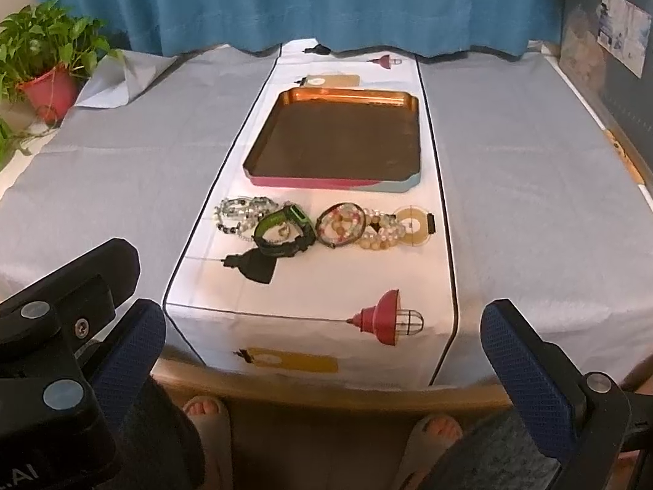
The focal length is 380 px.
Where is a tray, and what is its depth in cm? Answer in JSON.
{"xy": [321, 138], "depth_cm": 61.7}
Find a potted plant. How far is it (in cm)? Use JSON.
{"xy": [40, 55], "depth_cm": 65.7}
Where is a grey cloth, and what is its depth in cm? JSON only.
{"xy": [551, 224], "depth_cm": 42.9}
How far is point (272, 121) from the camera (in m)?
0.65
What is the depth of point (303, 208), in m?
0.50
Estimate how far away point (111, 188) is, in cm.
57.0
